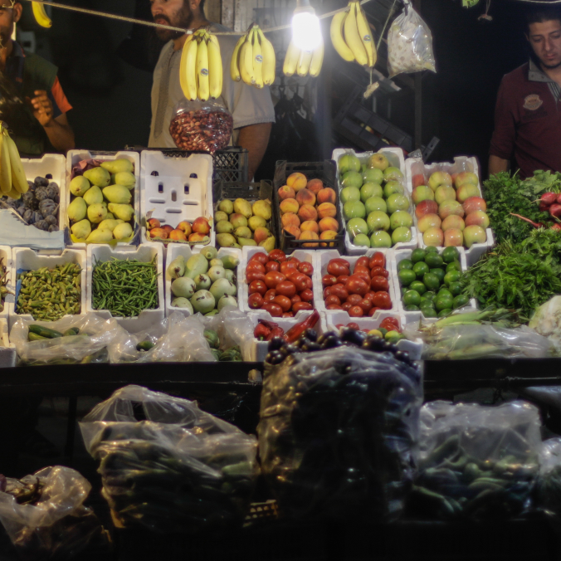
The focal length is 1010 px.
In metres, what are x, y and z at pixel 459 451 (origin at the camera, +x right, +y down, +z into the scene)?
(0.61, 0.59, 3.53)

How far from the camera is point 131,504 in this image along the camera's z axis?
3267 millimetres

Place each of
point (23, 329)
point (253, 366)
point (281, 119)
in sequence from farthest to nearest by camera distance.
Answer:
1. point (281, 119)
2. point (23, 329)
3. point (253, 366)

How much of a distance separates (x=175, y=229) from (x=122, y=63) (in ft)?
11.1

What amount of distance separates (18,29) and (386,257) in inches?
180

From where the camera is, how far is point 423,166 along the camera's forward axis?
7.74 metres

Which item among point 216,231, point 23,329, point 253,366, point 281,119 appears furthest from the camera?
point 281,119

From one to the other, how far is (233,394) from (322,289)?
7.28 ft

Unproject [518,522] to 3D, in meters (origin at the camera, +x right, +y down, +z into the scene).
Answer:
(0.78, 0.80, 3.40)

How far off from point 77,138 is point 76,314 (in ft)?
12.9

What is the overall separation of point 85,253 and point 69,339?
1.09 m

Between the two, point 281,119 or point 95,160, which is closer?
point 95,160

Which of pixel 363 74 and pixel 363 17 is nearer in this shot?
pixel 363 17

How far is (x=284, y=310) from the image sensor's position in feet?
22.1

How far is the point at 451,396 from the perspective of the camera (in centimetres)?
602

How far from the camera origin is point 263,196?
25.0 feet

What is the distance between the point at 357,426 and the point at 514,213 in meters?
4.43

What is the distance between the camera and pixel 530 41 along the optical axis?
851 cm

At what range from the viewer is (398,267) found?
712 cm

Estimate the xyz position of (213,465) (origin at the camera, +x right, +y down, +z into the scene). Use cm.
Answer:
(-22, 62, 336)

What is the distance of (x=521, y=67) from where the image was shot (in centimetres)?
860

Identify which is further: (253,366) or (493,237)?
(493,237)

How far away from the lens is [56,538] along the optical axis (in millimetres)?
3238
